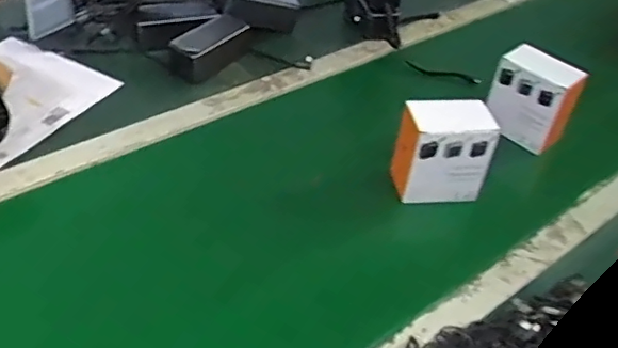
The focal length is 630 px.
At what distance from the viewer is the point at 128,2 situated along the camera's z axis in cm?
95.8

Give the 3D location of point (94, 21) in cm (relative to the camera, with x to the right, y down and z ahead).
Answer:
(-32.8, -23.2, 96.8)

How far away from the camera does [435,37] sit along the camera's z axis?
3.470 feet

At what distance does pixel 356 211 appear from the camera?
39.17 inches

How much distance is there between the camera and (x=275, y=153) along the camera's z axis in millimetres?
940

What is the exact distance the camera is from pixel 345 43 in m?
1.06

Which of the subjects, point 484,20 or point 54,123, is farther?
point 484,20

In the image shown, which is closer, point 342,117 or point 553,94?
point 553,94

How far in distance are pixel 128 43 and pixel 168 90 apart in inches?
3.55

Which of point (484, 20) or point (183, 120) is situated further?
point (484, 20)

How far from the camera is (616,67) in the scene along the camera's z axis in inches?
39.30

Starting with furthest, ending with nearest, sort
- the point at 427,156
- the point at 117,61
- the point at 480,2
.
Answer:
the point at 480,2
the point at 117,61
the point at 427,156

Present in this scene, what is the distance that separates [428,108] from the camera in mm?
734

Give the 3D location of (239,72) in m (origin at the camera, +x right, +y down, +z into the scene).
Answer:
(-0.106, -0.154, 0.962)

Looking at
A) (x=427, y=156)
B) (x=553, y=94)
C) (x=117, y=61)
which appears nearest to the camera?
(x=427, y=156)

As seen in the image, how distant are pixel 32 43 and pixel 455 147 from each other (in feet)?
2.07

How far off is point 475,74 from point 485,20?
0.679 feet

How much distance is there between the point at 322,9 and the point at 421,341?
0.63 metres

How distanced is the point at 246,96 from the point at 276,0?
202mm

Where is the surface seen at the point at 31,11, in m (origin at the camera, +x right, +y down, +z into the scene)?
(-0.420, -0.246, 0.960)

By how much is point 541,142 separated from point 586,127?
0.20 meters

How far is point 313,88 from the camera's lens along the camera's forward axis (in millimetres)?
948

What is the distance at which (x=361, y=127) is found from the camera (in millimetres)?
966
